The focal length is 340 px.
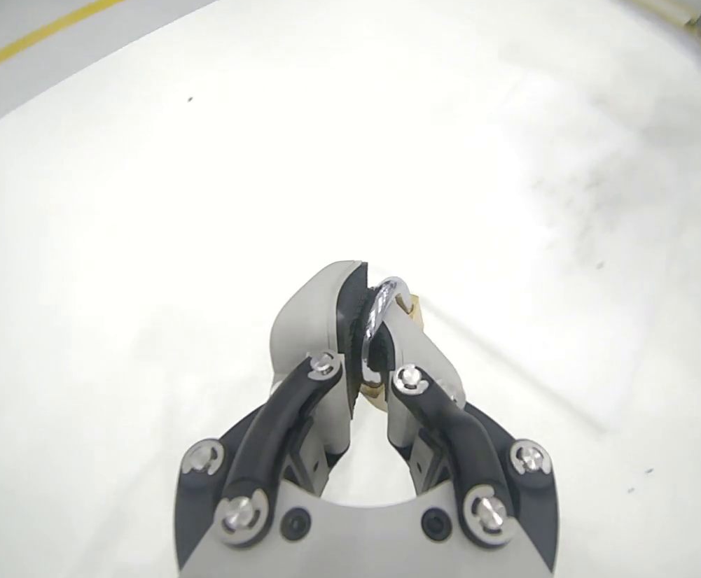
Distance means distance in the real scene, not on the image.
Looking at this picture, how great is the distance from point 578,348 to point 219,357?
9.44 inches

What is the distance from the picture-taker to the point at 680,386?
0.221m

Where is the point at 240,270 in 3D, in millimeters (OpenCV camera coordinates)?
(-72, -12, 224)

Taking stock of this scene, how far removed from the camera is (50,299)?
20.6 cm

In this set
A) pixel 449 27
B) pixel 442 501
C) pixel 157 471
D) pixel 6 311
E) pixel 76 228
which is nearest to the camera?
pixel 442 501

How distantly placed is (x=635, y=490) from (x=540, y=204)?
21.7cm

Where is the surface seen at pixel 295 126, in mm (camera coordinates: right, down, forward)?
(-45, -134, 278)

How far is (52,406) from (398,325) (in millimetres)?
202

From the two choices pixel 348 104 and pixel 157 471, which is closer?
pixel 157 471

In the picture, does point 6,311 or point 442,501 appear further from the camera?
point 6,311

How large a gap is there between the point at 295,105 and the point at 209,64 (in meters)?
0.089

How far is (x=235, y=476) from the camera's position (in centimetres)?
6.5

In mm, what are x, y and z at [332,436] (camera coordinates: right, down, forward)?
(-5, 41, 92)

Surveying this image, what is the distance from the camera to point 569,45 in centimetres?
37.6

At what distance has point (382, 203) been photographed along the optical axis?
255mm

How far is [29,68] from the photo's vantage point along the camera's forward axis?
1.324 m

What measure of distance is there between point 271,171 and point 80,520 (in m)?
0.238

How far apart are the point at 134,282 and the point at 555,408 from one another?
0.282 meters

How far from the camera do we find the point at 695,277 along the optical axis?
261mm

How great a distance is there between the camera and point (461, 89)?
0.318 metres

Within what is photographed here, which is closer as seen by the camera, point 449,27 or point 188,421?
point 188,421

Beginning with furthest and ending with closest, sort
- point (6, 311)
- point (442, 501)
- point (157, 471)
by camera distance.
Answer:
1. point (6, 311)
2. point (157, 471)
3. point (442, 501)

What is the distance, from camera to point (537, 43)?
14.46 inches
